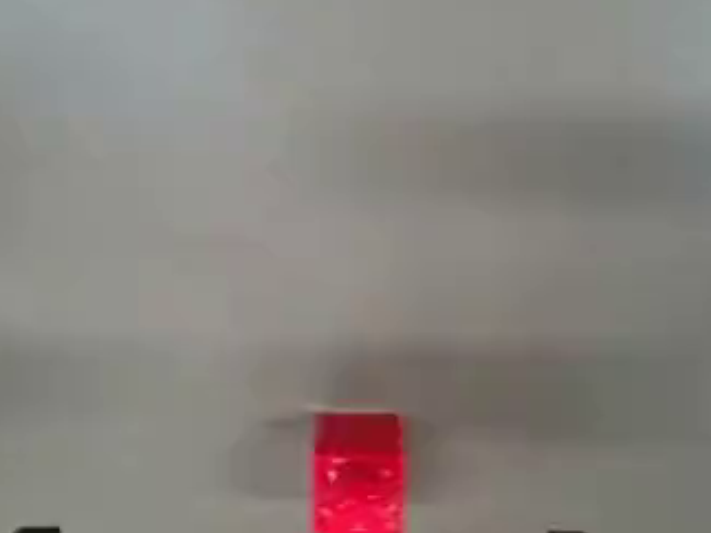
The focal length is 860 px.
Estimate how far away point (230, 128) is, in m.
0.288
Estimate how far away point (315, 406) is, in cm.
30.6
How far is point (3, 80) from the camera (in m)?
0.286
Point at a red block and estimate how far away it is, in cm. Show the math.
Pixel: (357, 457)
Edges: (312, 482), (405, 485)
Size in the image = √((405 − 312)² + (485 − 482)²) = 93 px
True size ≈ 3.0 cm
Distance from the camera = focal length × true size / size in the image = 860 × 3.0 / 93 = 27.7 cm
